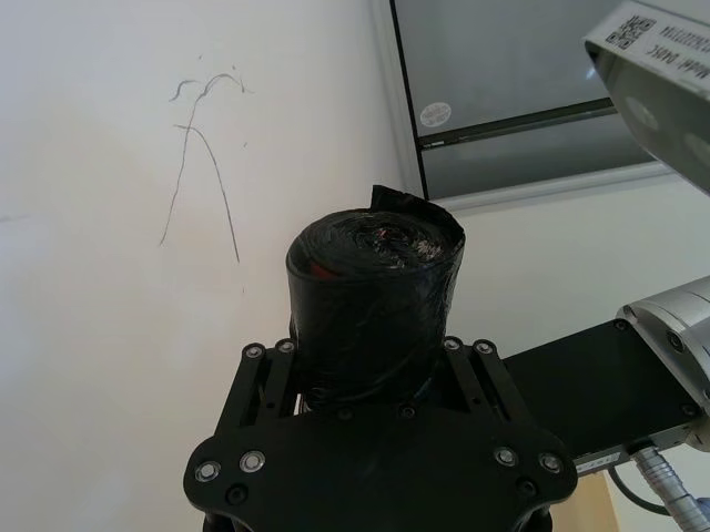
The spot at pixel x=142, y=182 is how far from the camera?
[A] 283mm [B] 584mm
[A] 283mm

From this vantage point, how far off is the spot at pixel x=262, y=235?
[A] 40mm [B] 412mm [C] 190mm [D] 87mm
[B] 412mm

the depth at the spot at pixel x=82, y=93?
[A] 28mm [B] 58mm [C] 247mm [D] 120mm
[C] 247mm

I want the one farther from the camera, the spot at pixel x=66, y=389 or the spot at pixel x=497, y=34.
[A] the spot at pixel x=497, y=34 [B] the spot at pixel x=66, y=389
[A] the spot at pixel x=497, y=34

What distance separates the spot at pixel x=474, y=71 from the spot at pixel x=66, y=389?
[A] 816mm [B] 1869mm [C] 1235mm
[A] 816mm

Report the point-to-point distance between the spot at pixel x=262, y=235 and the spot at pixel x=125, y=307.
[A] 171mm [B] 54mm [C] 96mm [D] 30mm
[A] 171mm

